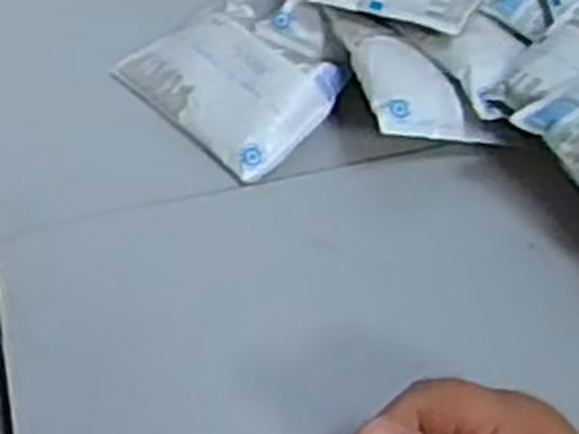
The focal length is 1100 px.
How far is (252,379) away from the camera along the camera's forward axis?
1.788ft

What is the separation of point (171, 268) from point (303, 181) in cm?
8.4

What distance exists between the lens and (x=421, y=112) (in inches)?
22.95

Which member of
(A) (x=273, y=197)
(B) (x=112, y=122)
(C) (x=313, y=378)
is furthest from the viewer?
(B) (x=112, y=122)

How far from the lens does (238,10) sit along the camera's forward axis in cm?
67.1

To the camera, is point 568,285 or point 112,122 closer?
point 568,285

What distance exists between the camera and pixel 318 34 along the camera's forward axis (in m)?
0.643

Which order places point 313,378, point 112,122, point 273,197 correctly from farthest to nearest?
point 112,122
point 273,197
point 313,378

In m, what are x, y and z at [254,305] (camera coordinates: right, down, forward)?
(-0.018, 0.045, 0.563)

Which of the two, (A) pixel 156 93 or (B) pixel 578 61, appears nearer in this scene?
(B) pixel 578 61

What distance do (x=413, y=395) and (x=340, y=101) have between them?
0.750 feet

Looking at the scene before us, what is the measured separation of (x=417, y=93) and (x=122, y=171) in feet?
0.574

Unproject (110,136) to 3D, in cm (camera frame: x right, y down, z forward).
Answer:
(-10.4, -4.7, 65.0)

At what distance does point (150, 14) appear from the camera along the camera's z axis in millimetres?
714

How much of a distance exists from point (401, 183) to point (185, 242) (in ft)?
0.390

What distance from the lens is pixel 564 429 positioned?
0.427 m

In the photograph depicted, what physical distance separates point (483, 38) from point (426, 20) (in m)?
0.037

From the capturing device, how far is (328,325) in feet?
1.824

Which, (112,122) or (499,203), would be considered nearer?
(499,203)

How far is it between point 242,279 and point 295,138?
96mm

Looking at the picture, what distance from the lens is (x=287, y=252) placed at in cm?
57.6

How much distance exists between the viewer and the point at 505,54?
60.0 cm

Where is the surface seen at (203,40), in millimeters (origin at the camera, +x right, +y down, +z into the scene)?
(-51, -105, 654)
